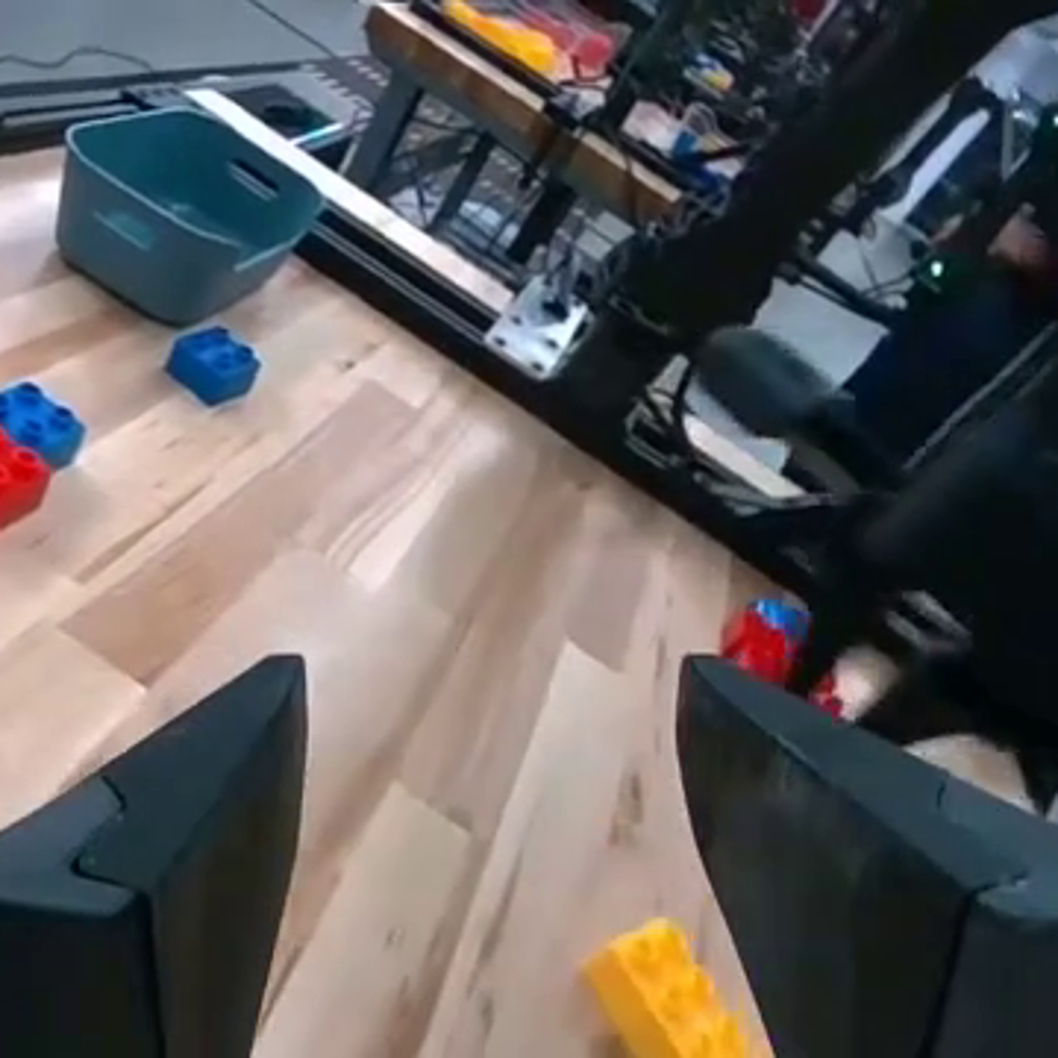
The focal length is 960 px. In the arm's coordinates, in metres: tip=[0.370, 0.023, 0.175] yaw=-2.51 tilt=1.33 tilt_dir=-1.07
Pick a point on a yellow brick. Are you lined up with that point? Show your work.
Yellow brick: at (653, 985)
Going straight down, the gripper lands: below the picture
Offset right in the picture ≈ 0.165 m
Offset up in the picture ≈ 0.091 m
Picture right, in the arm's axes = (cos(yaw), sin(yaw)) = (cos(-2.51), sin(-2.51)) = (-0.807, -0.590)
Picture up, in the arm's axes = (-sin(yaw), cos(yaw)) = (0.590, -0.807)
Move = offset right × picture right + offset up × picture up = 0.165 × (-0.807, -0.590) + 0.091 × (0.590, -0.807) = (-0.079, -0.171) m
Goal = tip + move = (0.370, 0.023) + (-0.079, -0.171) = (0.291, -0.148) m
Distance to move = √((-0.079)² + (-0.171)²) = 0.188 m
Lined up (within 0.02 m)? 0.188 ≥ 0.02, so no
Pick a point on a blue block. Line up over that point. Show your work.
Blue block: at (39, 424)
Going straight down, the gripper lands: below the picture
Offset right in the picture ≈ -0.091 m
Offset up in the picture ≈ 0.239 m
Picture right, in the arm's axes = (cos(yaw), sin(yaw)) = (cos(-2.51), sin(-2.51)) = (-0.807, -0.590)
Picture up, in the arm's axes = (-sin(yaw), cos(yaw)) = (0.590, -0.807)
Move = offset right × picture right + offset up × picture up = -0.091 × (-0.807, -0.590) + 0.239 × (0.590, -0.807) = (0.214, -0.139) m
Goal = tip + move = (0.370, 0.023) + (0.214, -0.139) = (0.584, -0.116) m
Distance to move = √(0.214² + (-0.139)²) = 0.255 m
Lined up before moving (within 0.02 m)? 0.255 ≥ 0.02, so no
